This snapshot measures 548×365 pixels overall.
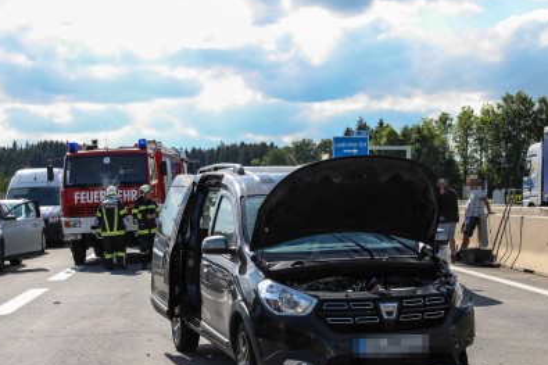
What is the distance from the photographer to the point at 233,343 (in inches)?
260

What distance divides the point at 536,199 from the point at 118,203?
2186cm

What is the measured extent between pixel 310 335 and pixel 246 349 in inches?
28.7

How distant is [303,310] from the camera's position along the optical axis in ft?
19.2

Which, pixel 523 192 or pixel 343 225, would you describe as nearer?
pixel 343 225

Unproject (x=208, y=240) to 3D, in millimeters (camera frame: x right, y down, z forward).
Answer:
(-512, 458, 6762)

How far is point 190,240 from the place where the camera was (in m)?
8.41

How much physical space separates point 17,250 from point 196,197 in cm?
1307

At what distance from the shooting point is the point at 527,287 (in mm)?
13692

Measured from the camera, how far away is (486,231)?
731 inches

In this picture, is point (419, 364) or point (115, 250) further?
point (115, 250)

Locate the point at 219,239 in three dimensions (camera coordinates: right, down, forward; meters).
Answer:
(-0.42, 0.44, 6.71)

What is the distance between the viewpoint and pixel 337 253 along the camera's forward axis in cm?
660

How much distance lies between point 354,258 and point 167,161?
57.6 feet

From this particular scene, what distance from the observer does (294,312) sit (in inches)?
231

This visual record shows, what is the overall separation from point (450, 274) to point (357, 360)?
3.75ft

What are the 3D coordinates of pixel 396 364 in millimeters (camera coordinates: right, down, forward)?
(835, 1243, 5845)

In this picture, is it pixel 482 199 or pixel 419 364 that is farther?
pixel 482 199

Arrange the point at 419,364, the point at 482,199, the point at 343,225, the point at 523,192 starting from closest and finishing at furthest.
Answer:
the point at 419,364, the point at 343,225, the point at 482,199, the point at 523,192

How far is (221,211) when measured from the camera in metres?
7.66

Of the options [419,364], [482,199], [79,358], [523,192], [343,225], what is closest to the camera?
[419,364]

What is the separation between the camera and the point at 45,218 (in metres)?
27.0

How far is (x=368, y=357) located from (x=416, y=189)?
1.80m
